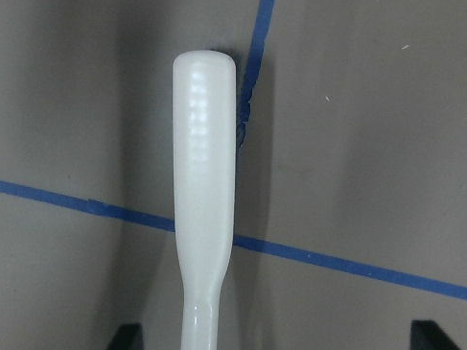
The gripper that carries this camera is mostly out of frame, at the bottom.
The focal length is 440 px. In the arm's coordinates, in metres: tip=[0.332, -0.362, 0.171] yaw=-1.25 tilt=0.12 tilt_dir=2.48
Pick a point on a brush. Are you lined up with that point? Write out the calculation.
Brush: pixel (202, 181)
Going straight down, the gripper lands at: (282, 213)
Gap right in the picture: about -0.047 m
Gap up in the picture: about 0.037 m
Picture right, in the arm's axes = (cos(yaw), sin(yaw)) = (cos(-1.25), sin(-1.25)) = (0.315, -0.949)
Picture up, in the arm's axes = (-sin(yaw), cos(yaw)) = (0.949, 0.315)
Move = gap right * picture right + gap up * picture up = -0.047 * (0.315, -0.949) + 0.037 * (0.949, 0.315) = (0.020, 0.056) m
New position = tip + move = (0.332, -0.362) + (0.020, 0.056) = (0.352, -0.306) m
Distance to move = sqrt(0.020^2 + 0.056^2) = 0.059 m
Lined up (within 0.02 m)? 0.059 >= 0.02, so no
